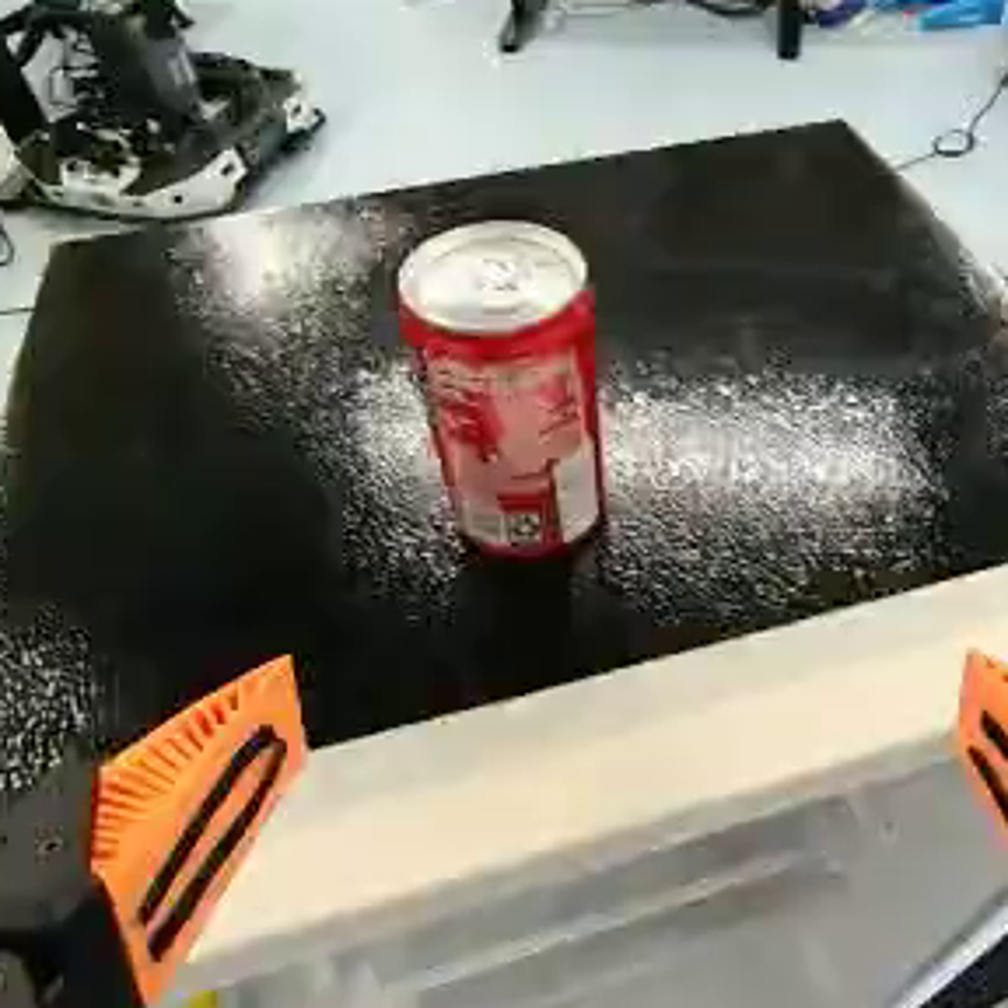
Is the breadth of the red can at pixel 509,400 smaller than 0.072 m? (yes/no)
Yes
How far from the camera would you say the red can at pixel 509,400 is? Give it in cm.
Somewhere near 24.5 cm.
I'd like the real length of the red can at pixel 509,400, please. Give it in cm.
It's about 11.2 cm long.
